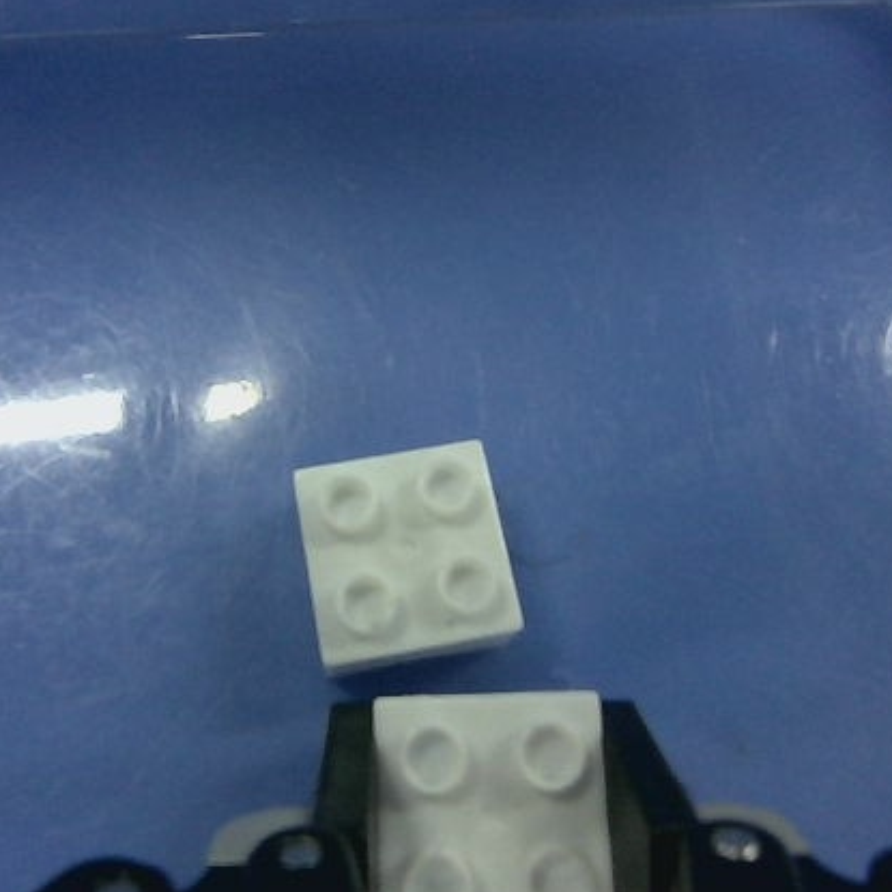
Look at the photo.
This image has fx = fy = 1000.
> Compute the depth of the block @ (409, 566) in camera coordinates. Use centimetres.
Depth: 15.8cm.
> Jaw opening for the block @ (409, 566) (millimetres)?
About 32mm, judging by the image.
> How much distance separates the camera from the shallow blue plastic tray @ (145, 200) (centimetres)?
The shallow blue plastic tray @ (145, 200) sits about 20.2cm away.
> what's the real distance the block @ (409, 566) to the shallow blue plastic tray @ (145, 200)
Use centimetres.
My estimate is 9.6cm.
